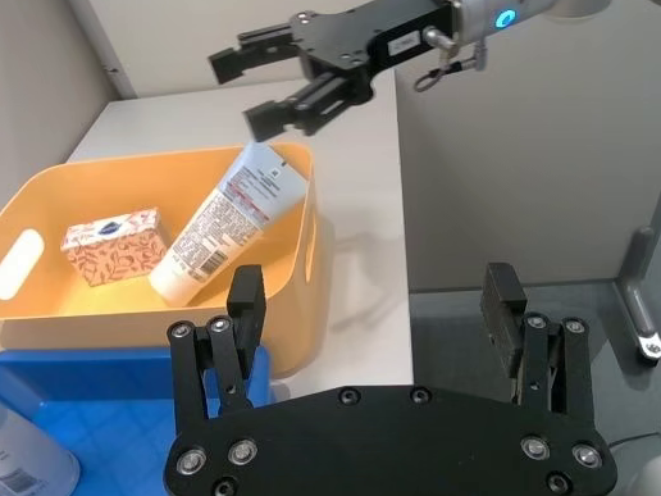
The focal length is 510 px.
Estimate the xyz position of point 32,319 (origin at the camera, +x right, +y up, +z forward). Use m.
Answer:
(-0.217, -0.052, 0.378)

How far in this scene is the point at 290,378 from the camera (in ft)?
1.48

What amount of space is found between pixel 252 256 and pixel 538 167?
639 millimetres

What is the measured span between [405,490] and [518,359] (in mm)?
63

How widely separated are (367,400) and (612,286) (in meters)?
1.38

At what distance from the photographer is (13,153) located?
24.99 inches

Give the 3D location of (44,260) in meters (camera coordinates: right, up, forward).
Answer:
(-0.283, -0.012, 0.510)

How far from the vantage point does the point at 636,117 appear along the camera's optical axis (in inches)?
33.60

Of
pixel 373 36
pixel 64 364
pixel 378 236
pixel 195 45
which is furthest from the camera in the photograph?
pixel 195 45

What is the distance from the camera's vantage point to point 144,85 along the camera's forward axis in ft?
2.73

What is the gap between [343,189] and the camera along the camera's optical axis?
63.9cm

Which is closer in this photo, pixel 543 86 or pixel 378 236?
pixel 378 236

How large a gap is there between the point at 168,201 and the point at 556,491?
0.49 metres

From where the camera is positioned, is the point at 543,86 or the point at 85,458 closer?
the point at 85,458

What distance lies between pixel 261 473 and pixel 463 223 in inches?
39.55

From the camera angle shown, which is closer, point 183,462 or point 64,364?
point 183,462

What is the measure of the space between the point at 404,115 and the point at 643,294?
0.86 meters

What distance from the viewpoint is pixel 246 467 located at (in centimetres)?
10.5

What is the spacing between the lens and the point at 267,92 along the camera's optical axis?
2.652ft

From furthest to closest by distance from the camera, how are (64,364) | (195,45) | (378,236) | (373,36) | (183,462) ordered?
(195,45), (378,236), (64,364), (373,36), (183,462)

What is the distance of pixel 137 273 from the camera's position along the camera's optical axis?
549 mm

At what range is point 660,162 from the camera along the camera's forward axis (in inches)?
36.24

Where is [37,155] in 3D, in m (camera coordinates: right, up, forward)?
(-0.386, 0.122, 0.675)
